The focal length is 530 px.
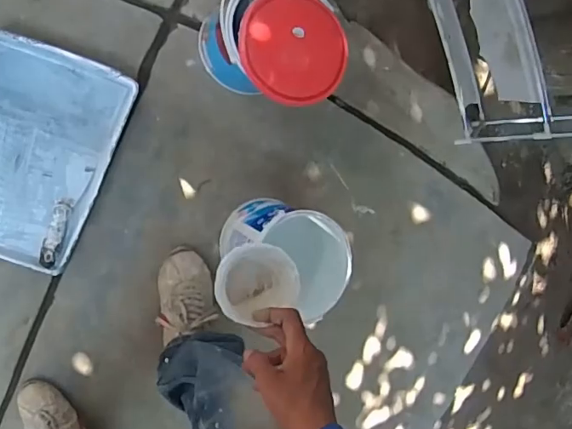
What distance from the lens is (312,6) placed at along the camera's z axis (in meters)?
0.771

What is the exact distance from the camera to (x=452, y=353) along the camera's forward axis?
1.243 m

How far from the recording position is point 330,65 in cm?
80.3

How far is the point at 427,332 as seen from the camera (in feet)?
3.913

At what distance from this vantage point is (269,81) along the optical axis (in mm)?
768

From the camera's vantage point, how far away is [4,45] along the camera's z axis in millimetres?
743

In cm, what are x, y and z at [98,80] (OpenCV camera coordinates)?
(-29.4, -23.0, 81.7)

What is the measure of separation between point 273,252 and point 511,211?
877 mm

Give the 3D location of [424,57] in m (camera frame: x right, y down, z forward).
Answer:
(0.331, -0.349, 1.123)

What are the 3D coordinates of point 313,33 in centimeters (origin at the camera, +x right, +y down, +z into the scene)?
(5.9, -27.6, 78.3)

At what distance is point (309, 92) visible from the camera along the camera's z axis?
0.801 metres

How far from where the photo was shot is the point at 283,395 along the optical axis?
501mm

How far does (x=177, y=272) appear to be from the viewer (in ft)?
2.938
